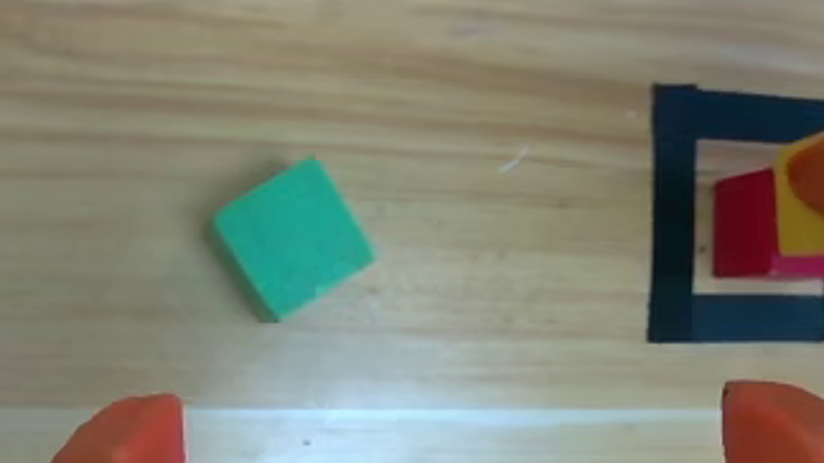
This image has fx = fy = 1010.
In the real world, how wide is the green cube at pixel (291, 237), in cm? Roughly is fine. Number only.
4
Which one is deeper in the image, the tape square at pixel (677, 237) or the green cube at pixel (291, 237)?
tape square
